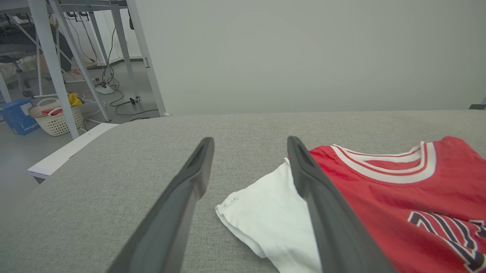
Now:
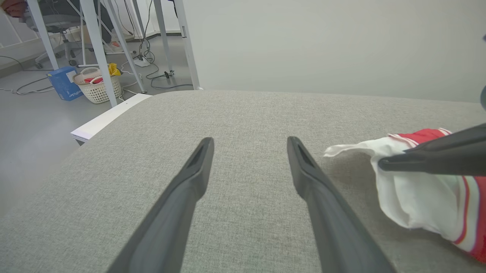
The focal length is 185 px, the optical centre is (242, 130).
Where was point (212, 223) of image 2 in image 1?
hidden
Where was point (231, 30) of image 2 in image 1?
[191, 60]
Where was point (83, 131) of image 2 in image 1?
[41, 167]
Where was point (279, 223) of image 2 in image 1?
[231, 229]
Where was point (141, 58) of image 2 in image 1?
[104, 85]
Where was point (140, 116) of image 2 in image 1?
[104, 147]
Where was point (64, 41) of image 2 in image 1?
[17, 71]
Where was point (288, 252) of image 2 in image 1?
[238, 251]
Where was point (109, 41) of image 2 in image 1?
[69, 69]
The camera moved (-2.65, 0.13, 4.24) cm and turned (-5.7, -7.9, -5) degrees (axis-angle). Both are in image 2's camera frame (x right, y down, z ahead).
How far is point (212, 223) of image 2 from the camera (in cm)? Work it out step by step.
Same point in image 1: hidden, so can't triangulate
Estimated depth ≈ 17.6 cm
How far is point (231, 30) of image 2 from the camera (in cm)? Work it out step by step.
Same point in image 1: (191, 60)
Lens distortion: small
Corrected for the turn = (191, 60) rotated by (5.7, 7.9, 5) degrees = (223, 37)
Parallax in x = 223 − 231 = -8 px, too small to triangulate
Estimated depth ≈ 56.0 cm
